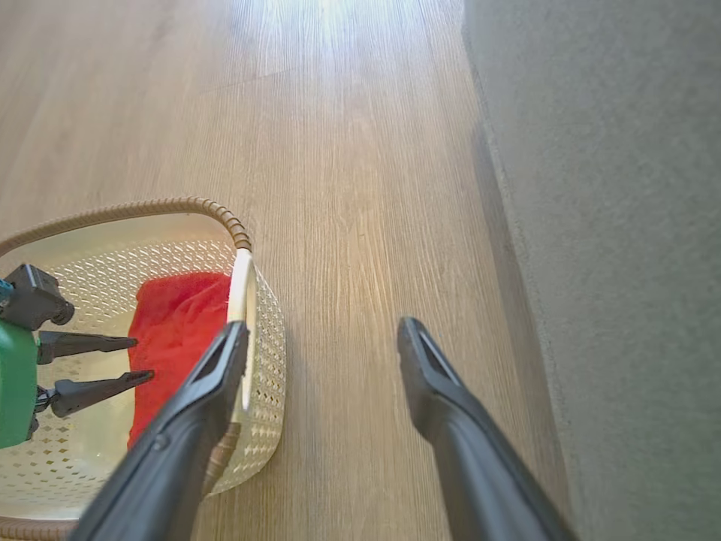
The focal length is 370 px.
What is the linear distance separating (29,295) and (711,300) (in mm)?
314

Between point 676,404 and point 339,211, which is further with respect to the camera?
point 339,211

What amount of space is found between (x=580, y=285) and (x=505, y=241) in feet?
0.740

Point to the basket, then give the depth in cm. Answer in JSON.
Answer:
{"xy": [169, 207], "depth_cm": 28.7}

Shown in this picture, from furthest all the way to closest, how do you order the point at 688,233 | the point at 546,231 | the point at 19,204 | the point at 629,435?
the point at 19,204 → the point at 546,231 → the point at 629,435 → the point at 688,233

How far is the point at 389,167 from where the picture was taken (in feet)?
1.488

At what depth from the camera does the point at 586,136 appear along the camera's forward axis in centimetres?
15.8

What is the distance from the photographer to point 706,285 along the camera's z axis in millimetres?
107

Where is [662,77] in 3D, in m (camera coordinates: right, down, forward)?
(0.090, -0.058, 0.117)

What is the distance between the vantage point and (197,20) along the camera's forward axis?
667mm

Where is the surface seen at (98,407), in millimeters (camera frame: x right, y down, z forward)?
(-277, 147, 363)

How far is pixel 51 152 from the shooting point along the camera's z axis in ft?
1.926

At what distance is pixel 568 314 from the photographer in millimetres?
190

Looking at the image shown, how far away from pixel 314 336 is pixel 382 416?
10.1cm

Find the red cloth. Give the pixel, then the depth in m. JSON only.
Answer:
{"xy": [176, 331], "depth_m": 0.344}

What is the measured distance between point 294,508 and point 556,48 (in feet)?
1.217

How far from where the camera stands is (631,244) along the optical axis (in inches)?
5.37

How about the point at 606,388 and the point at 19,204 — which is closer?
the point at 606,388

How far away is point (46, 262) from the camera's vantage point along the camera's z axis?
298mm
